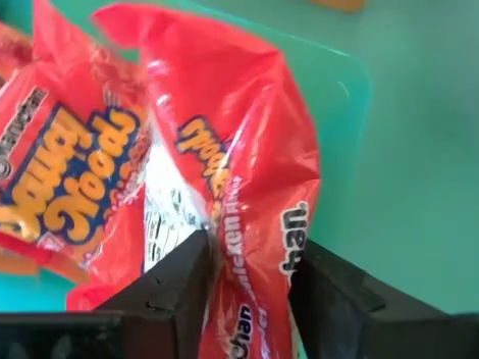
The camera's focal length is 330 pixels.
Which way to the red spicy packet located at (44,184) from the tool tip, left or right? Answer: left
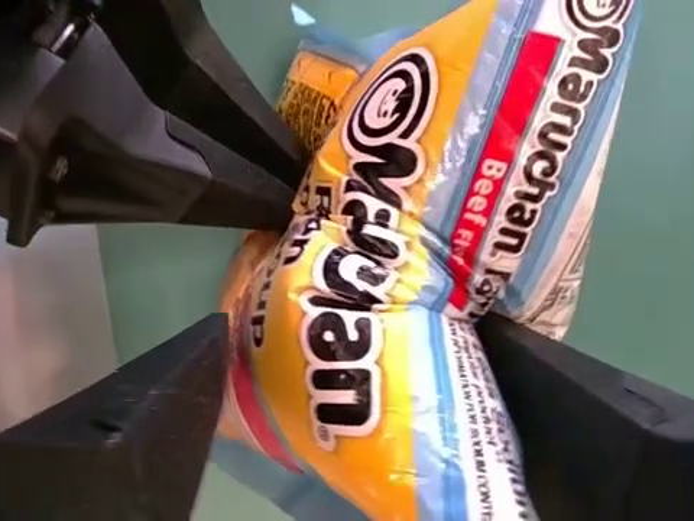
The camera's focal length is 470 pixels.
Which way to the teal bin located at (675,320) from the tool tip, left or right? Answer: right
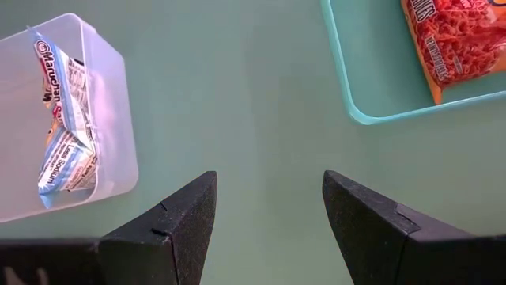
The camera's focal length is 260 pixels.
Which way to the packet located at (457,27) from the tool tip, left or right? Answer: right
